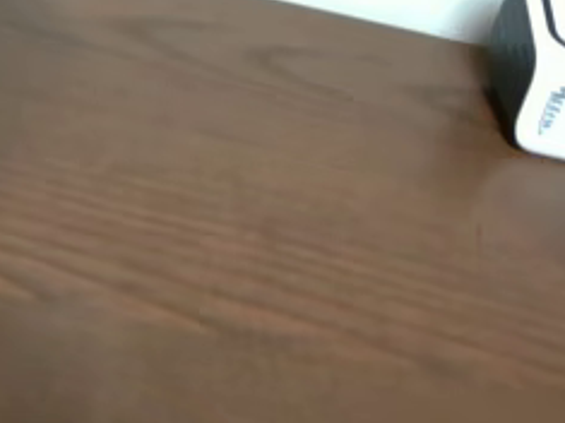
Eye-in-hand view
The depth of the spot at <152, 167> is 39 cm.
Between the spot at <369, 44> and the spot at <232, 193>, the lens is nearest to the spot at <232, 193>.
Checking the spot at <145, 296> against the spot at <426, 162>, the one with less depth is the spot at <145, 296>.
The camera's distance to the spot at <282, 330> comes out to 33 cm.
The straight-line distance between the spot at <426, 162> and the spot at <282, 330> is 18 cm.
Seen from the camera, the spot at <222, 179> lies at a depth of 40 cm.
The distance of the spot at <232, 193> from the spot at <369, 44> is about 23 cm.
